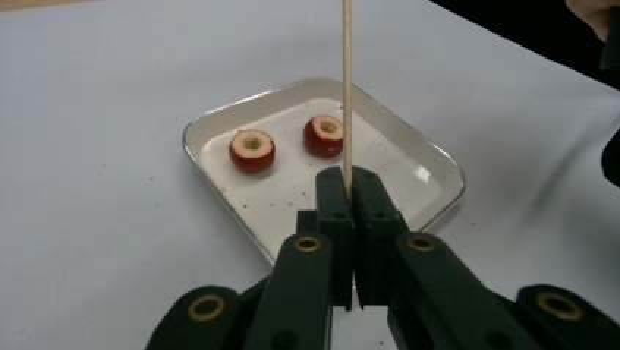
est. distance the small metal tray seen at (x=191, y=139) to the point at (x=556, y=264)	248 mm
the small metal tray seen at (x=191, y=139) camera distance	206 mm
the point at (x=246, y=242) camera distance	180 mm
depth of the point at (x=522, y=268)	196 mm
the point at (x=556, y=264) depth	201 mm
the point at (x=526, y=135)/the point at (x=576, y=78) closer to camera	the point at (x=526, y=135)
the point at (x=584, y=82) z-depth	388 mm
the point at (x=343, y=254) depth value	73 mm
